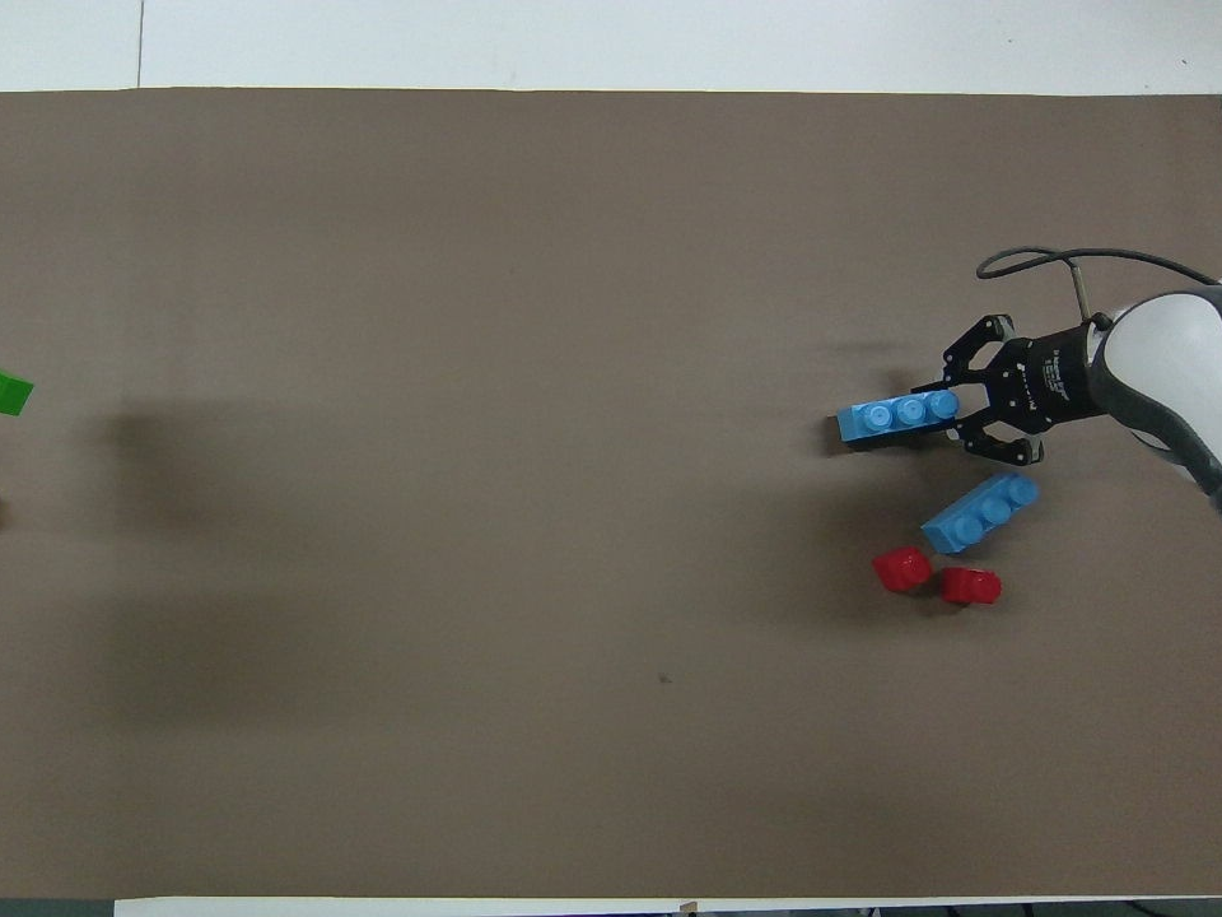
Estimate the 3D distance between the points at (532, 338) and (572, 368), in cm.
5.1
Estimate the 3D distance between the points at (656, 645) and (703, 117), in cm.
53.5
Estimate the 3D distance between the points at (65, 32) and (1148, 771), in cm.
130.1
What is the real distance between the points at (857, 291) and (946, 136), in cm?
18.7
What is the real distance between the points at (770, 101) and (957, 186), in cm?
20.8
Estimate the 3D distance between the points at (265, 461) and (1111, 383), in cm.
69.1
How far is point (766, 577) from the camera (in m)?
0.845
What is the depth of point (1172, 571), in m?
0.845
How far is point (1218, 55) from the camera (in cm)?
91.0
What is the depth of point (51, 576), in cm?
84.3
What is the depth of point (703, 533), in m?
0.850
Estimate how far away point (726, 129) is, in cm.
89.3
